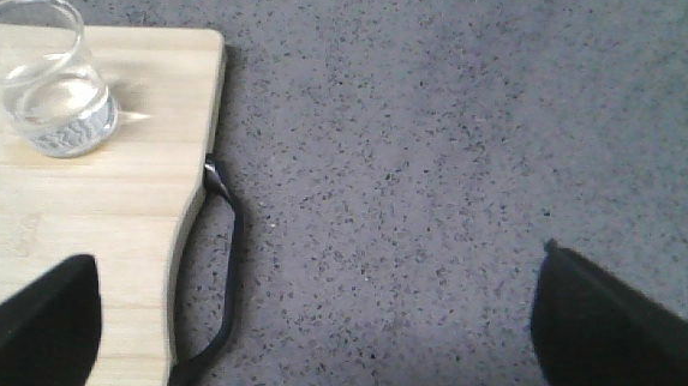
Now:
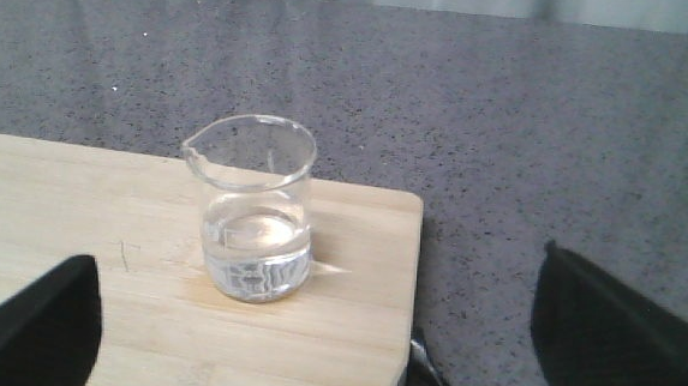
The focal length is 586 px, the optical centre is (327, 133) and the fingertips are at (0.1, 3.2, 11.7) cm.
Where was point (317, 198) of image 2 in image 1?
[125, 48]
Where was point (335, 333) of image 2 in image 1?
[140, 172]
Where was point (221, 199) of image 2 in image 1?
[8, 86]
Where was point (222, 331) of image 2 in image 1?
[44, 186]
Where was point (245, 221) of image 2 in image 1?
[47, 89]
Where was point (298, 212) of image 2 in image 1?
[92, 73]
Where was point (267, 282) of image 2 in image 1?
[78, 139]
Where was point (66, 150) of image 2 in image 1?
out of view
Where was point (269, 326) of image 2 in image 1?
[83, 175]
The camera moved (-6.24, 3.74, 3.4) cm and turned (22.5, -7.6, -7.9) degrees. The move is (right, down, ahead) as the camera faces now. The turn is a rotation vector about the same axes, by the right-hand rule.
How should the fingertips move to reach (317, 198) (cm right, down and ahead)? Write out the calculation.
In image 1: (125, 48)
Lens distortion: small
Corrected for the turn = (125, 48) rotated by (-22.5, 7.6, 7.9) degrees = (205, 259)
Shift in x = 205 - 317 = -112 px
Pixels from centre = 205 - 327 = -122 px
Depth = (focal length * move right - pixels from centre * move ahead) / shift = (586 * (-6.24) - (-122) * 3.4) / (-112) = (-3656.64 - (-414.8)) / (-112) = -3241.84 / (-112) = 28.9 cm
Right of the camera = (x - centre x) * depth / focal length = (317 - 327) * 28.9 / 586 = -0.5 cm
Down from the camera = (y - centre y) * depth / focal length = (198 - 133) * 28.9 / 586 = 3.2 cm
From the fingertips = (right, down, depth) - fingertips = (-0.5, 3.2, 28.9) - (0.1, 3.2, 11.7) = (-0.6, 0.0, 17.2) cm
Would the fingertips close on that exact spot? no
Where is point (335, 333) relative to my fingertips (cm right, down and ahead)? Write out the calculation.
In image 1: (140, 172)
Lens distortion: small
Corrected for the turn = (140, 172) rotated by (-22.5, 7.6, 7.9) degrees = (189, 392)
Shift in x = 189 - 335 = -146 px
Pixels from centre = 189 - 327 = -138 px
Depth = (focal length * move right - pixels from centre * move ahead) / shift = (586 * (-6.24) - (-138) * 3.4) / (-146) = (-3656.64 - (-469.2)) / (-146) = -3187.44 / (-146) = 21.8 cm
Right of the camera = (x - centre x) * depth / focal length = (335 - 327) * 21.8 / 586 = 0.3 cm
Down from the camera = (y - centre y) * depth / focal length = (333 - 133) * 21.8 / 586 = 7.4 cm
From the fingertips = (right, down, depth) - fingertips = (0.3, 7.4, 21.8) - (0.1, 3.2, 11.7) = (0.2, 4.2, 10.1) cm
Would the fingertips close on that exact spot? no
